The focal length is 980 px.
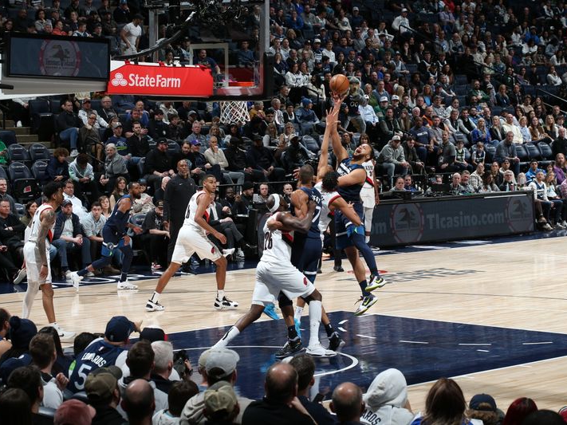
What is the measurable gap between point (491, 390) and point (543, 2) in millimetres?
30256

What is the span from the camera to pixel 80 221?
16658 millimetres

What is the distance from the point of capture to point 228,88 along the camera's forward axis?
45.5ft

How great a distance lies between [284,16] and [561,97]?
10166mm

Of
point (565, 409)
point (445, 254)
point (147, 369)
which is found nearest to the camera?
point (565, 409)

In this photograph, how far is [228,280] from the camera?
624 inches

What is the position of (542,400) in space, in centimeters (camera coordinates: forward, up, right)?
(767, -147, 202)

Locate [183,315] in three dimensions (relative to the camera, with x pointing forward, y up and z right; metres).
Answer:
(12.38, -1.30, -1.26)

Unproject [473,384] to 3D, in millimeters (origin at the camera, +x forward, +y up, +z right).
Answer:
(8272, -1452, 1600)

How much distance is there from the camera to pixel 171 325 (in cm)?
1158

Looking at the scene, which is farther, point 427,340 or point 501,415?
point 427,340

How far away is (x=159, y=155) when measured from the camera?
1841 centimetres

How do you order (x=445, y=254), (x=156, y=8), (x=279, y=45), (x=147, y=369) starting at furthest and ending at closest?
(x=279, y=45) > (x=445, y=254) > (x=156, y=8) > (x=147, y=369)

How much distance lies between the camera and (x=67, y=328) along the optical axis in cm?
1142

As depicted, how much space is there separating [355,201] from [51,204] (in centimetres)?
390

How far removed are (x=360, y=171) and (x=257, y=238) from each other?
662cm

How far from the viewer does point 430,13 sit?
32.0 metres

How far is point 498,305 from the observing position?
12703mm

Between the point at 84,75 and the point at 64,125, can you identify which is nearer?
the point at 84,75

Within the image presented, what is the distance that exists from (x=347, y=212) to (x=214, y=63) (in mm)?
4195

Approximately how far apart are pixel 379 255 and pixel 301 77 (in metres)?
6.80

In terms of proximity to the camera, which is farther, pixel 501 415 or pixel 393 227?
pixel 393 227

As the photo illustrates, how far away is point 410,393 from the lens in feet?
26.2
